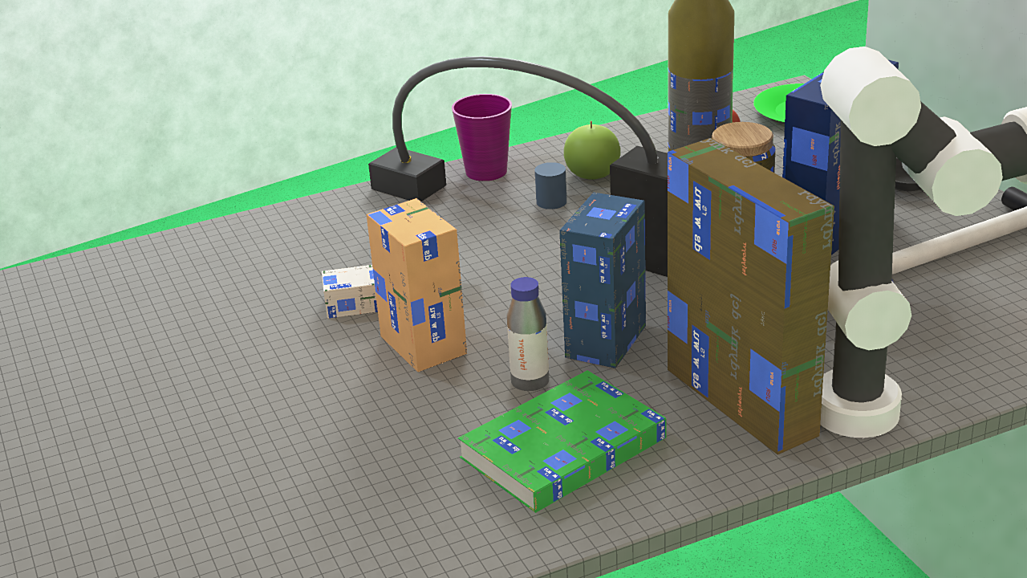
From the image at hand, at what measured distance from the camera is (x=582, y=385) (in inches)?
62.73

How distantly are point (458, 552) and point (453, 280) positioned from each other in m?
0.356

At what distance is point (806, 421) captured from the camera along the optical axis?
1.513 m

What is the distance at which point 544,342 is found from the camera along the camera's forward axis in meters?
1.614

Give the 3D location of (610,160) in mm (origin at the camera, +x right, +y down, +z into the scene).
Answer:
(135, -177, 2038)

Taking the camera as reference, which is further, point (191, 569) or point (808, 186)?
point (808, 186)

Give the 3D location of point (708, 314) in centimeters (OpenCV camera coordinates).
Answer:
(20.4, 2.6, 154.4)

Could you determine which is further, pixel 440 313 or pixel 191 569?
pixel 440 313

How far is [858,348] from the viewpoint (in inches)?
58.68

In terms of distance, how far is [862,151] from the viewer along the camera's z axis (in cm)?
137.8

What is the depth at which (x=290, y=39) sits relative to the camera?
13.041 ft

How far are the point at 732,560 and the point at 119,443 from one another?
1410 mm

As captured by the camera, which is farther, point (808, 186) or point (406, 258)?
point (808, 186)

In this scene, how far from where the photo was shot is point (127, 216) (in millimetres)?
3926

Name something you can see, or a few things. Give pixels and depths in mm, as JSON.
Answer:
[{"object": "cup", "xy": [483, 134], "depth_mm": 2040}, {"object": "book", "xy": [562, 440], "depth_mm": 1511}]

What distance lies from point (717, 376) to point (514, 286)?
0.236 metres

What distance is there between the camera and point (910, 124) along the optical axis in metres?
1.354

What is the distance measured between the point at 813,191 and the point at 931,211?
0.231 m
